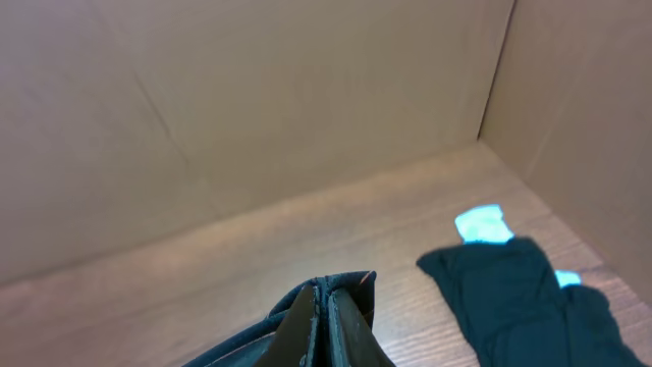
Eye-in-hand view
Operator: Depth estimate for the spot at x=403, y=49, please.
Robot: About 59.1 centimetres.
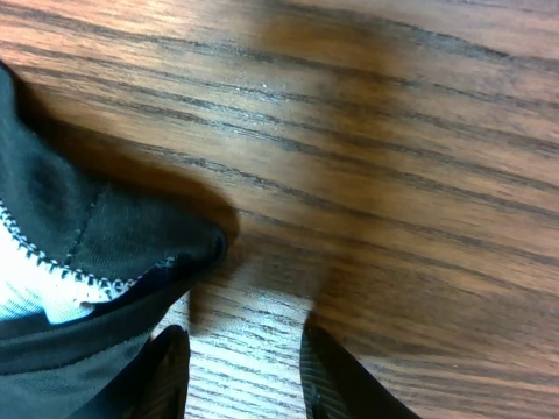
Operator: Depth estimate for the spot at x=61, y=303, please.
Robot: About 8.8 centimetres.
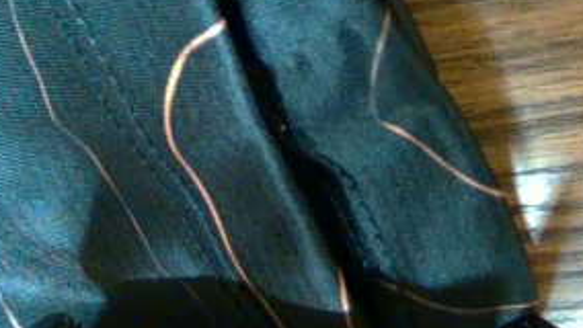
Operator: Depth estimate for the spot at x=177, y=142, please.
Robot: About 7.8 centimetres.
